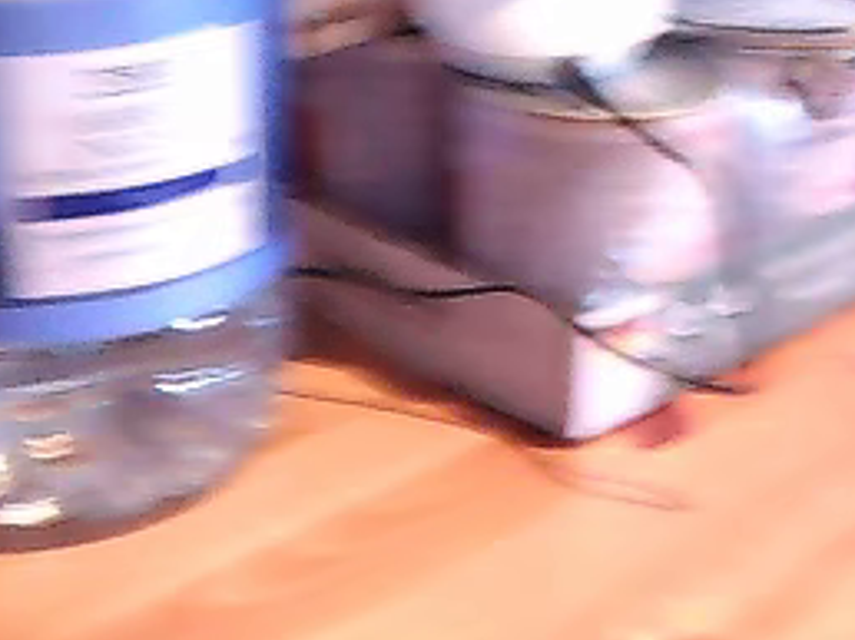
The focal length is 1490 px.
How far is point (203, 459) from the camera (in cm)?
50.5
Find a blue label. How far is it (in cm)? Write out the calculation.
Location: (64, 187)
Edge pixels: (25, 1), (39, 345)
Size in the image = √((39 - 25)² + (345 - 1)²) = 344 px
True size ≈ 9.9 cm
Depth = focal length × true size / size in the image = 1490 × 9.9 / 344 = 42.9 cm
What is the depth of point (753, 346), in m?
0.61
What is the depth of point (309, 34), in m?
0.54
